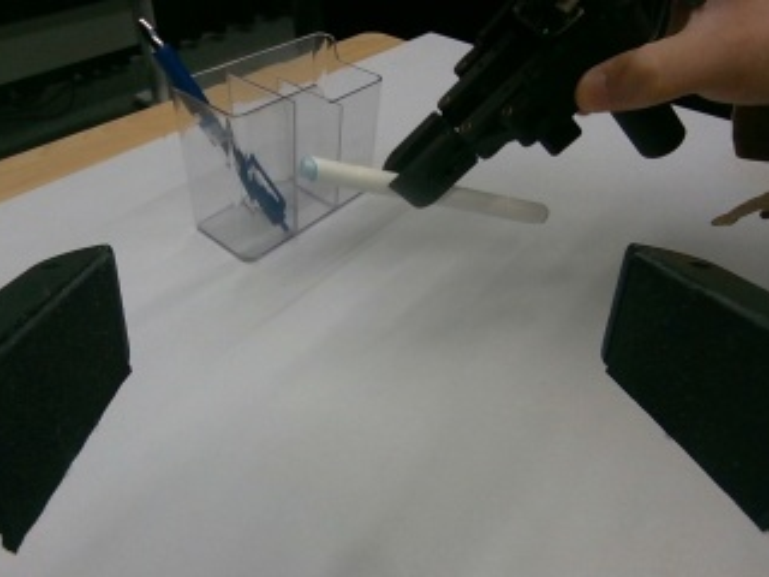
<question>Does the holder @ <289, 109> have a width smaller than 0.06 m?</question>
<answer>No</answer>
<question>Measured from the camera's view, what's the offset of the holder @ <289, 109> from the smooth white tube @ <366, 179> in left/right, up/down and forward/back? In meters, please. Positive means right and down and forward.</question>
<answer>(-0.041, -0.044, +0.024)</answer>
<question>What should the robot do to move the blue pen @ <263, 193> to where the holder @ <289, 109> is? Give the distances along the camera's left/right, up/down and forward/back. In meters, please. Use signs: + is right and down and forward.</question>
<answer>(+0.018, -0.043, -0.022)</answer>
